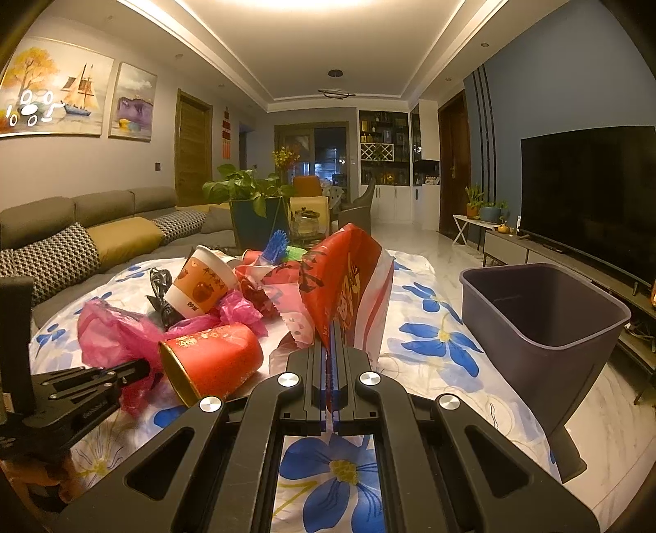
distance from camera to the mustard cushion at column 123, row 240? Report lengths in m.
about 1.26 meters
Next: depth of pixel column 197, row 77 minus depth of the low grey cabinet at column 516, row 249. Report lengths in m.
about 0.73 meters
depth from camera for pixel column 183, row 436
Report lengths in m.
about 0.05 meters
